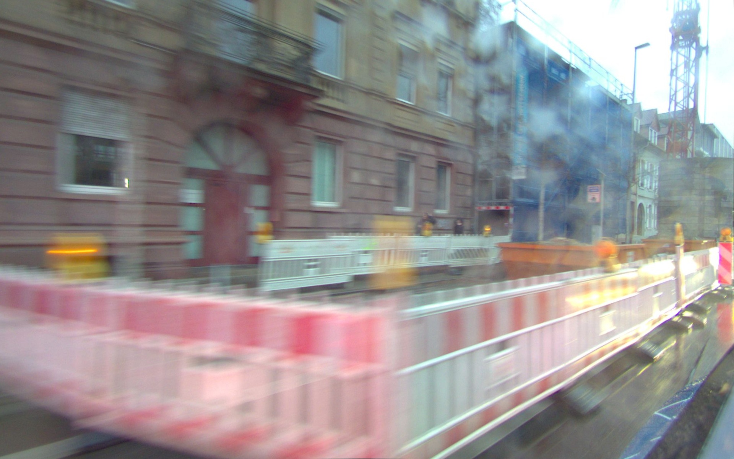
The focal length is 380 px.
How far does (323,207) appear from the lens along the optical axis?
10537mm

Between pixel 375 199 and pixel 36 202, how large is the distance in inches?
319

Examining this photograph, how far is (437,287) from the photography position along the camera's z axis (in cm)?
1087

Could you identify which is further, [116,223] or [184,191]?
[184,191]

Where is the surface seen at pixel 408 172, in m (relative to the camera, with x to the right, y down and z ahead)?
(1.69, -1.83, 13.73)

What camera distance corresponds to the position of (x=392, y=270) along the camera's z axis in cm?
955

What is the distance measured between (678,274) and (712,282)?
11.6 feet

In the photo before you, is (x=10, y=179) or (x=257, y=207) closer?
(x=10, y=179)

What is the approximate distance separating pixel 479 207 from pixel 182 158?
11.1 m

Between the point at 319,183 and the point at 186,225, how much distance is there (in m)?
3.79

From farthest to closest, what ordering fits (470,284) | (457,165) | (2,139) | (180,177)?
1. (457,165)
2. (470,284)
3. (180,177)
4. (2,139)

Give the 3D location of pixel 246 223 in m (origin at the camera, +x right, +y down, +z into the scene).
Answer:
(-3.04, -0.04, 9.92)

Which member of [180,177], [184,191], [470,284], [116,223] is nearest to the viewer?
[116,223]

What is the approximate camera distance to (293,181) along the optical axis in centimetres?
993

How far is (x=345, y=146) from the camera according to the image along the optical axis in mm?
11114

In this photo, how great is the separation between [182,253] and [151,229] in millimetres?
784

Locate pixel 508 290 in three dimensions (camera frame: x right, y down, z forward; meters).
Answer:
(3.40, 1.46, 8.84)

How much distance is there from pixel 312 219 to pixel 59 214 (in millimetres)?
5383

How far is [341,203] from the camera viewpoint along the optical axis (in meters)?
11.2

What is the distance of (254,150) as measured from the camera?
32.8ft

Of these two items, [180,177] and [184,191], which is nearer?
[180,177]

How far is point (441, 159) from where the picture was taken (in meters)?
14.2

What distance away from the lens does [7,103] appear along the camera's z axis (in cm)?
636
